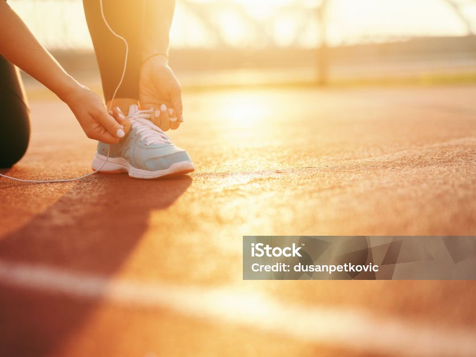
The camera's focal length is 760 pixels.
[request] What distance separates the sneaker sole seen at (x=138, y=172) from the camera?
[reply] 5.6 ft
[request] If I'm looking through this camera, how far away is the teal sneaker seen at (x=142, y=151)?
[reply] 5.6 ft
